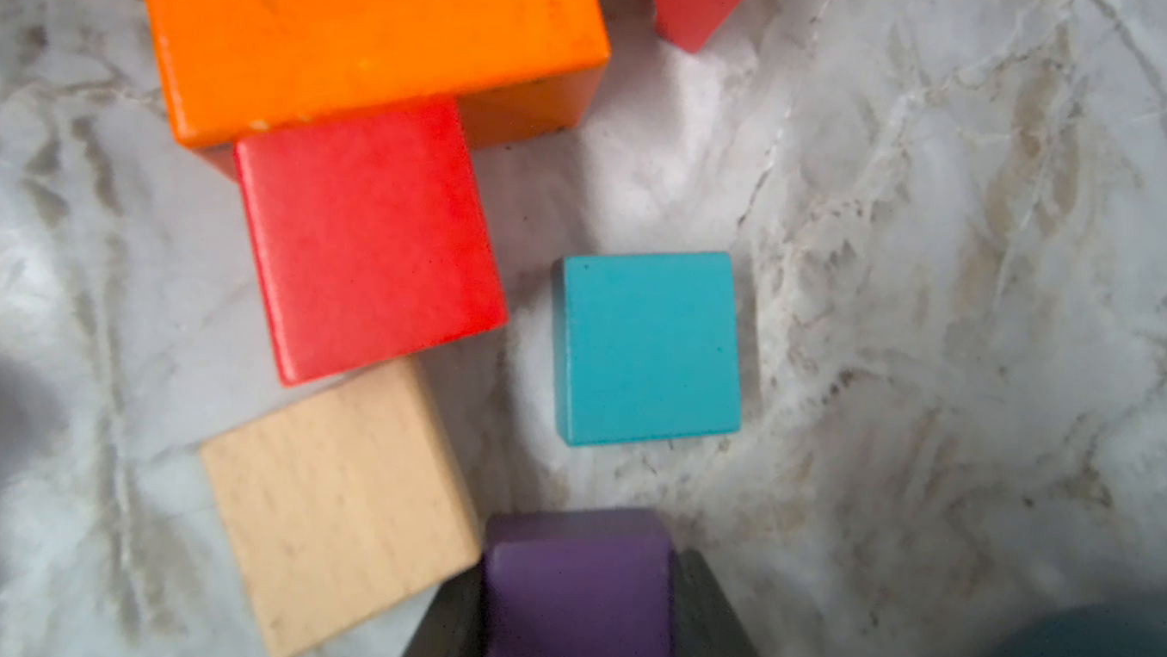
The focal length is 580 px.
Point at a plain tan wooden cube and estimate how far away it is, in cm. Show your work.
Pixel: (347, 512)
Endpoints: (295, 403), (387, 607)
Size in the image = √((387 - 295)² + (607 - 403)²) = 224 px
Actual size ≈ 2.9 cm
Depth = focal length · actual size / size in the image = 580 · 2.9 / 224 = 7.5 cm
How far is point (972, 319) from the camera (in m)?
0.124
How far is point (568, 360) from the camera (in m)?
0.092
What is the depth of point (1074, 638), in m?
0.100
